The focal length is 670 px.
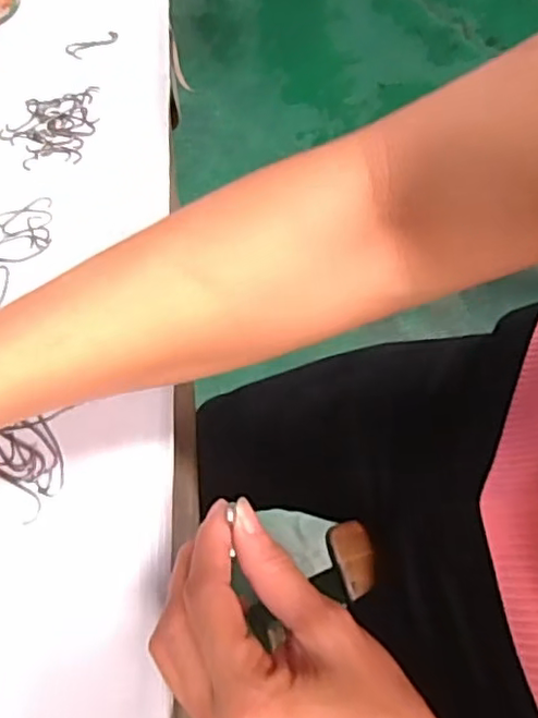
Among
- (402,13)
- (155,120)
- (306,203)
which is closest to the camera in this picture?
(306,203)

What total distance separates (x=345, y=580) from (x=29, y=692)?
10.14 inches

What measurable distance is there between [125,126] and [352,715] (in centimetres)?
36.7

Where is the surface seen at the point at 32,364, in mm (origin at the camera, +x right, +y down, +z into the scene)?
(-90, 1, 249)

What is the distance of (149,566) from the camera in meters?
0.33

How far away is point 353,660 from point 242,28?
1.64m

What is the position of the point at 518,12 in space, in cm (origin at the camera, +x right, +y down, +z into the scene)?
(63.7, -89.6, 170.8)

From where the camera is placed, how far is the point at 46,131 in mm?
438

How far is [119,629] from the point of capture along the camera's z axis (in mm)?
317

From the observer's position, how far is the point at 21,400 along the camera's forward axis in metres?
0.26

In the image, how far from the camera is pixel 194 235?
0.25m

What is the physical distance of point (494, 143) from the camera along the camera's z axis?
22.1 cm

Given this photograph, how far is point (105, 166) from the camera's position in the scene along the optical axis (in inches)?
16.94

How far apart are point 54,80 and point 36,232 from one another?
133 mm

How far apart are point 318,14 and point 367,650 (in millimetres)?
1687

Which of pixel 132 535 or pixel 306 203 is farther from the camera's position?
pixel 132 535

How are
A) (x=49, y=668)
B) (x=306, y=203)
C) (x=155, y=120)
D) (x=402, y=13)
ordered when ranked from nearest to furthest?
(x=306, y=203), (x=49, y=668), (x=155, y=120), (x=402, y=13)

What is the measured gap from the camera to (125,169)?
430 mm

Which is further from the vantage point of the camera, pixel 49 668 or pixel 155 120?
pixel 155 120

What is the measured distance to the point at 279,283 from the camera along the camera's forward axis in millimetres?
260

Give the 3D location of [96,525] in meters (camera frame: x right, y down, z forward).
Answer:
(-0.086, 0.080, 0.337)
